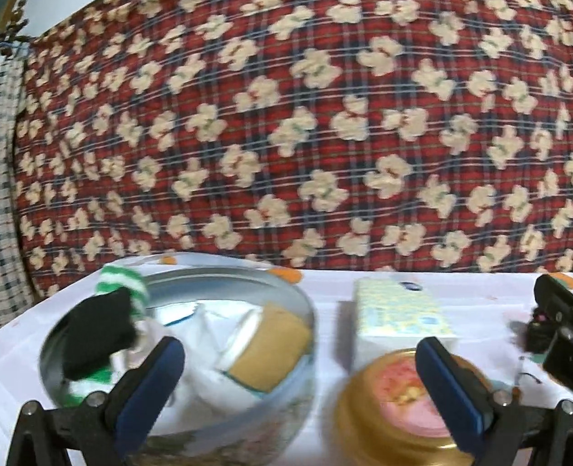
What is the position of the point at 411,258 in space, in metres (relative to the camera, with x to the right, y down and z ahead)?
(0.230, 0.044, 0.472)

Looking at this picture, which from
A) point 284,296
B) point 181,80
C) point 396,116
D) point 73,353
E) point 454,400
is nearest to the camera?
point 454,400

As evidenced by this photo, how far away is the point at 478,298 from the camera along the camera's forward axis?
35.3 centimetres

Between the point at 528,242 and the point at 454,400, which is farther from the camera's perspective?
the point at 528,242

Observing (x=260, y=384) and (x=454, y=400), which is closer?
(x=454, y=400)

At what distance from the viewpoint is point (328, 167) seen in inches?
17.45

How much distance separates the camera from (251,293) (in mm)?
339

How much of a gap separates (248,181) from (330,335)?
291mm

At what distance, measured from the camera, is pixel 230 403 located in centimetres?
17.0

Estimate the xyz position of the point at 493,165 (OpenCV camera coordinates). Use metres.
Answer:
(0.361, -0.130, 0.382)

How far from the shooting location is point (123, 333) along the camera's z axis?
0.190 m

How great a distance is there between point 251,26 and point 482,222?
552 mm

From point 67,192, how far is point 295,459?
0.854 meters

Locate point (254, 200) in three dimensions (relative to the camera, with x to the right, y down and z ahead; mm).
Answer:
(-56, -58, 483)

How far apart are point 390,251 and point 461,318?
7.68 inches

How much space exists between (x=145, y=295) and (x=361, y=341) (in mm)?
246

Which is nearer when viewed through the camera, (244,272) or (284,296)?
(284,296)

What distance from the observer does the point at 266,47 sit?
0.398 meters

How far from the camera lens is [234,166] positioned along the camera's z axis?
465 mm

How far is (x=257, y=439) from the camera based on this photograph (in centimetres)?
13.1

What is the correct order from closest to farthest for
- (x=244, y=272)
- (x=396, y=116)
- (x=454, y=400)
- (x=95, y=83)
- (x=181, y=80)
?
1. (x=454, y=400)
2. (x=244, y=272)
3. (x=396, y=116)
4. (x=181, y=80)
5. (x=95, y=83)

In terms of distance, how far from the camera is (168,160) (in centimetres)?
48.9

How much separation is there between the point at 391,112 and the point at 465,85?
0.153 meters
